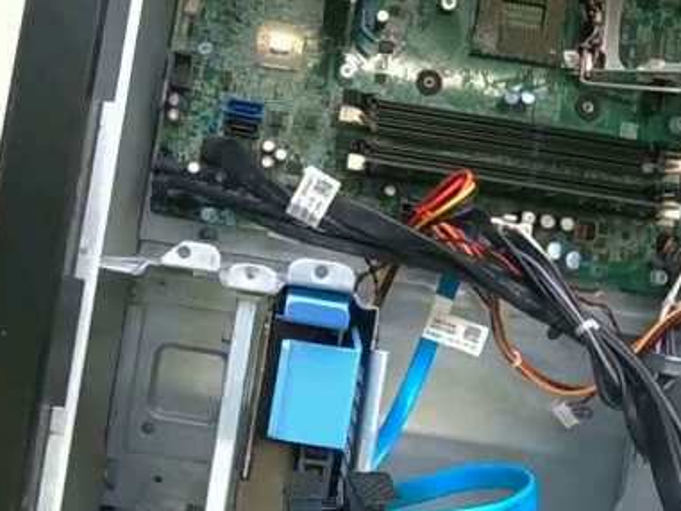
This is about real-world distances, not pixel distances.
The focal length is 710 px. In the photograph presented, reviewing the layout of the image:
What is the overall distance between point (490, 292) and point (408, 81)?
113 millimetres

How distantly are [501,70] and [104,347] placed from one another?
219mm

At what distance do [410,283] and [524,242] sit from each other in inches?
2.55

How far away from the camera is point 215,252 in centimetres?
18.2

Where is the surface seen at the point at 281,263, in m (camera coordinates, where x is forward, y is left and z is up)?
(0.336, 0.028, -0.004)

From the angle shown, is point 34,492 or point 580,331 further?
point 580,331

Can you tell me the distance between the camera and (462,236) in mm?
283

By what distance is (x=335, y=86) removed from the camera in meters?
0.327

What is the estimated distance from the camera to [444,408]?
0.347 meters

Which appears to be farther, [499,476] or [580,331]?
[580,331]

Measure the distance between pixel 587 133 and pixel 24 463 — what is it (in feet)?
0.889

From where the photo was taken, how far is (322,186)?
0.248 metres

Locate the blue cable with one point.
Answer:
[465, 502]

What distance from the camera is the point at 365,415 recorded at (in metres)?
0.197

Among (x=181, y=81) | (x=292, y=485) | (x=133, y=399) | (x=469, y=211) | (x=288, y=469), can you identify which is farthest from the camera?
(x=133, y=399)

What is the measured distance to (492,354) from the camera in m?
0.349

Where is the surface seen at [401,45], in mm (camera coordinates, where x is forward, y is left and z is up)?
(330, -28, 98)

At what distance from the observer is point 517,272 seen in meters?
0.279
